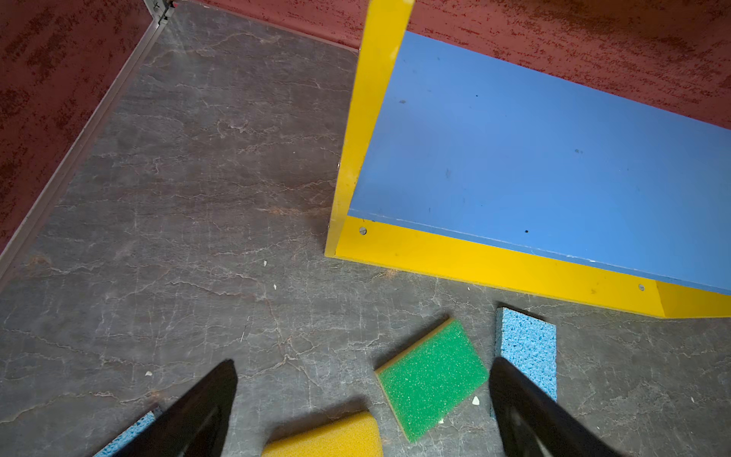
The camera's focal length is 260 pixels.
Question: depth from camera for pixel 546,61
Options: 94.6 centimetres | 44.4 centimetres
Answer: 44.4 centimetres

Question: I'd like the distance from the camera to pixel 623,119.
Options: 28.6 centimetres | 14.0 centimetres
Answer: 28.6 centimetres

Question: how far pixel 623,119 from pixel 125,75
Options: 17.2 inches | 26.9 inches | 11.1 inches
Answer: 26.9 inches

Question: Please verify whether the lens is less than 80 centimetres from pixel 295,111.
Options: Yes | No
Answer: Yes

